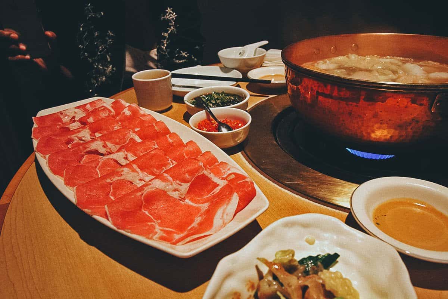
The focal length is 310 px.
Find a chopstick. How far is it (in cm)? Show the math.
Pixel: (219, 78)
Opposite edges: (171, 74), (270, 81)
Span in pixels = sqrt((270 - 171)^2 + (81 - 74)^2) = 99 px
Real span ≈ 18.6 cm
Depth = focal length * real span / span in pixels = 310 * 18.6 / 99 = 58.2 cm
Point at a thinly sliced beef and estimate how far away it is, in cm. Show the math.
Pixel: (139, 173)
Opposite edges: (34, 121), (235, 214)
Span in pixels = sqrt((235 - 34)^2 + (214 - 121)^2) = 221 px
Real span ≈ 24.2 cm
Depth = focal length * real span / span in pixels = 310 * 24.2 / 221 = 33.9 cm
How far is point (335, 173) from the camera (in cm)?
36.8
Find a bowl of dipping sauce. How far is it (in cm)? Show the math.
Pixel: (217, 98)
Opposite edges: (183, 100), (248, 96)
Span in pixels = sqrt((248 - 183)^2 + (100 - 96)^2) = 65 px
Real span ≈ 11.1 cm
Depth = focal length * real span / span in pixels = 310 * 11.1 / 65 = 52.9 cm
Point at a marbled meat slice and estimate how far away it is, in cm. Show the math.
Pixel: (171, 200)
Opposite edges: (108, 216), (237, 196)
Span in pixels = sqrt((237 - 108)^2 + (216 - 196)^2) = 131 px
Real span ≈ 12.5 cm
Depth = focal length * real span / span in pixels = 310 * 12.5 / 131 = 29.6 cm
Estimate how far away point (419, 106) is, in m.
0.304
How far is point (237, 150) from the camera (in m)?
0.429
